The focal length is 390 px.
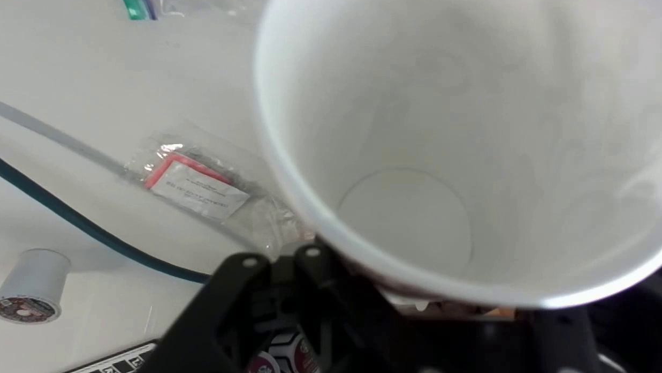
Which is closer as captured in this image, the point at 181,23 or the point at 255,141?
the point at 181,23

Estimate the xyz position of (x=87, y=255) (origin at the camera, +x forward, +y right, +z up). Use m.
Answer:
(0.348, -0.215, -0.061)

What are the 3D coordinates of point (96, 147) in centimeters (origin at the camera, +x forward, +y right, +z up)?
(27.2, -16.2, 2.7)

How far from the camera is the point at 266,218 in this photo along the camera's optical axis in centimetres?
34.0

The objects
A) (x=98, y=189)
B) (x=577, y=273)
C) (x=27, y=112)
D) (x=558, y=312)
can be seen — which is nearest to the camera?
(x=558, y=312)

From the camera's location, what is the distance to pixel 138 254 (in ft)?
0.988

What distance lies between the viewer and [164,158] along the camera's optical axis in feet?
0.931

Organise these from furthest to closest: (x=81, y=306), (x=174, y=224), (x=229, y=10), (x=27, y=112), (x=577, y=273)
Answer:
(x=81, y=306) → (x=174, y=224) → (x=27, y=112) → (x=229, y=10) → (x=577, y=273)

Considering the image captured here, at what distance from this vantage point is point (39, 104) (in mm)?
245

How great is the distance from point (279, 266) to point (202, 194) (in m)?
0.203

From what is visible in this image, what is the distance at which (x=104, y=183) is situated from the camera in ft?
0.969

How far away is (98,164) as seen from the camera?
0.282 metres

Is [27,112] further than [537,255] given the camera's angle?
Yes

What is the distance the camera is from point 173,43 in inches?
9.02

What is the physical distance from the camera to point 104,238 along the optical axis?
28.4cm

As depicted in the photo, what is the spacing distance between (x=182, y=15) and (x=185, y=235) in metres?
0.193

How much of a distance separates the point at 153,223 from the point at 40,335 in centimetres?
23.6

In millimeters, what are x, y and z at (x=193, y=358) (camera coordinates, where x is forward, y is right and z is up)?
(81, -28, -35)

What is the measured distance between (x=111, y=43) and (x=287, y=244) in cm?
21.3

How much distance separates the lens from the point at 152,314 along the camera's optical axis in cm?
43.0

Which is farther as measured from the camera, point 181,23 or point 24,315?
point 24,315

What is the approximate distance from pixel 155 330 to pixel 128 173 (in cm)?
24.5

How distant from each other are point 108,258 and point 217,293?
0.309 meters
